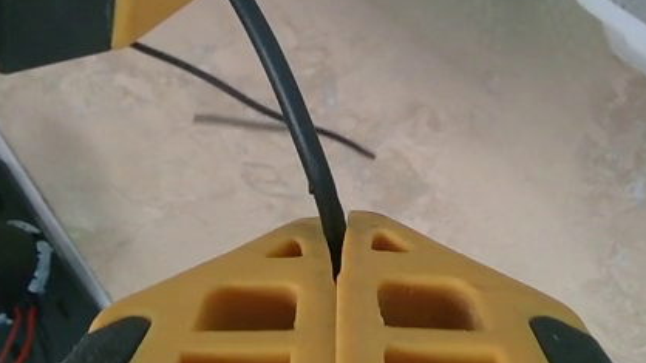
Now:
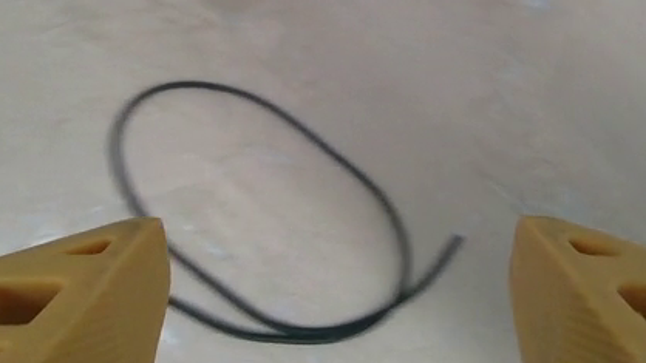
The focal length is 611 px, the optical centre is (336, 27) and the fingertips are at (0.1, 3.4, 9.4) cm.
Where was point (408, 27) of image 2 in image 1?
[527, 220]
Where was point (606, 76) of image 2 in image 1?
out of view
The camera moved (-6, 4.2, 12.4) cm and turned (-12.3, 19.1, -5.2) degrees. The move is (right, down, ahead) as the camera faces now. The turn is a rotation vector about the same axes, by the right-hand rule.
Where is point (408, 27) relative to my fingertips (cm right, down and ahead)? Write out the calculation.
In image 1: (527, 220)
Lens distortion: small
With the camera's turn undone = (527, 220) rotated by (12.3, -19.1, 5.2) degrees = (303, 83)
Parallax in x = 303 - 408 = -105 px
Pixels from centre = 303 - 336 = -33 px
Depth = (focal length · move right - pixels from centre · move ahead) / parallax = (611 · (-6) - (-33) · 12.4) / (-105) = (-3666 - (-409.2)) / (-105) = -3256.8 / (-105) = 31.0 cm
Right of the camera = (x - centre x) · depth / focal length = (408 - 336) · 31.0 / 611 = 3.7 cm
Down from the camera = (y - centre y) · depth / focal length = (27 - 27) · 31.0 / 611 = 0.0 cm
From the fingertips = (right, down, depth) - fingertips = (3.7, 0.0, 31.0) - (0.1, 3.4, 9.4) = (3.6, -3.4, 21.6) cm
Would the fingertips close on that exact spot? no
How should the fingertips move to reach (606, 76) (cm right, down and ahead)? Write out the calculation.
In image 1: out of view, so can't triangulate
Depth by eye ≈ 32.2 cm
Right of the camera = (x - centre x) · depth / focal length = (606 - 336) · 32.2 / 611 = 14.2 cm
Down from the camera = (y - centre y) · depth / focal length = (76 - 27) · 32.2 / 611 = 2.6 cm
From the fingertips = (right, down, depth) - fingertips = (14.2, 2.6, 32.2) - (0.1, 3.4, 9.4) = (14.1, -0.8, 22.8) cm
Would the fingertips close on that exact spot? no
